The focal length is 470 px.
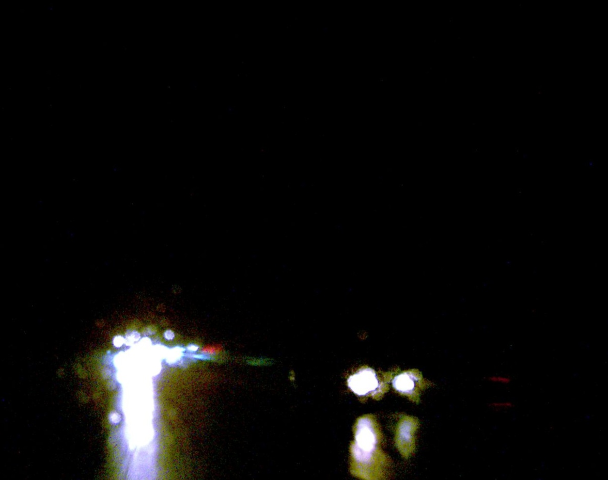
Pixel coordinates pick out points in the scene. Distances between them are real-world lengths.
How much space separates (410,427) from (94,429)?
6.86m

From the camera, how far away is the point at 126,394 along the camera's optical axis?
51.3ft

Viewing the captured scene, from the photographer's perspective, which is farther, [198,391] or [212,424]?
[198,391]

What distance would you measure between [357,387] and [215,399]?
174 inches

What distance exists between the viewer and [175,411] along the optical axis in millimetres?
11731

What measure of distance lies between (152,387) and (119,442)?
10776mm

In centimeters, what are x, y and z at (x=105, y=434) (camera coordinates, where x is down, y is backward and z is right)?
(379, -839, -388)

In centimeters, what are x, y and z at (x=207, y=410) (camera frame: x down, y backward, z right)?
(443, -1176, -242)

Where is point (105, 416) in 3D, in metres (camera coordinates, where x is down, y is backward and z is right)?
(4.34, -10.73, -4.95)

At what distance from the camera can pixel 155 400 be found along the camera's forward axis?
1369 centimetres

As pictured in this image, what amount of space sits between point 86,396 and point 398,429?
10689 millimetres

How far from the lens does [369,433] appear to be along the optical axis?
9.09 m

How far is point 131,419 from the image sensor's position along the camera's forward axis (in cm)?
1022

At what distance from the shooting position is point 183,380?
2181 cm

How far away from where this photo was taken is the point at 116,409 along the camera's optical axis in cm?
1193

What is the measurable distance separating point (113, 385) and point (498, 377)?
604 inches

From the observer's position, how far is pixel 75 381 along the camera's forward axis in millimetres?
19746

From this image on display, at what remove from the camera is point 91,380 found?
66.2 feet

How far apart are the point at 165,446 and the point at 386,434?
428 centimetres
